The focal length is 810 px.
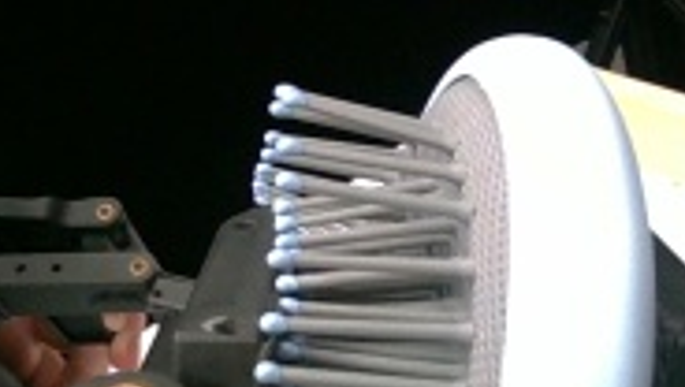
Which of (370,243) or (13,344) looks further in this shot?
(13,344)

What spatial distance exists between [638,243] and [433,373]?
0.02 metres

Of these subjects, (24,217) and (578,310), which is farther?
(24,217)

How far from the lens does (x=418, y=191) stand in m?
0.09

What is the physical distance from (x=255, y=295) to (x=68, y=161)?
108.8 cm

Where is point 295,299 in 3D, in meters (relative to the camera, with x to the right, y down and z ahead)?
(-0.005, 0.011, 0.084)

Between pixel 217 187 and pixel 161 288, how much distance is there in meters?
1.01

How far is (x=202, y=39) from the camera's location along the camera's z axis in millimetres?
1150

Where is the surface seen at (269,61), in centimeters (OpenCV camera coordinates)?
(-10.8, -19.7, 121.1)

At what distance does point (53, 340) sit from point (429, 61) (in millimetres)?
1160

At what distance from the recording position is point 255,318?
0.08 metres

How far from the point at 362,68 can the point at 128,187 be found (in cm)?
41.1

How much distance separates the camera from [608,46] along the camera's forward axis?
143.8 cm

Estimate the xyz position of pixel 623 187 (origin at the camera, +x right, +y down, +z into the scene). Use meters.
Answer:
(0.026, -0.001, 0.076)

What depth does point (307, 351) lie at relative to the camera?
0.269ft

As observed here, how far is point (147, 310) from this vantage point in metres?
0.23

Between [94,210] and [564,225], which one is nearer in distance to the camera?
[564,225]

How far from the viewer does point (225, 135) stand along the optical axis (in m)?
1.21

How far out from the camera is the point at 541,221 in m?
0.07

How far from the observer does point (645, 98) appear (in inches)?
23.23

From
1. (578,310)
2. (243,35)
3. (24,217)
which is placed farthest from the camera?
(243,35)

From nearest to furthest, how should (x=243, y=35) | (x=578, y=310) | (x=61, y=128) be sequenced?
(x=578, y=310) → (x=61, y=128) → (x=243, y=35)
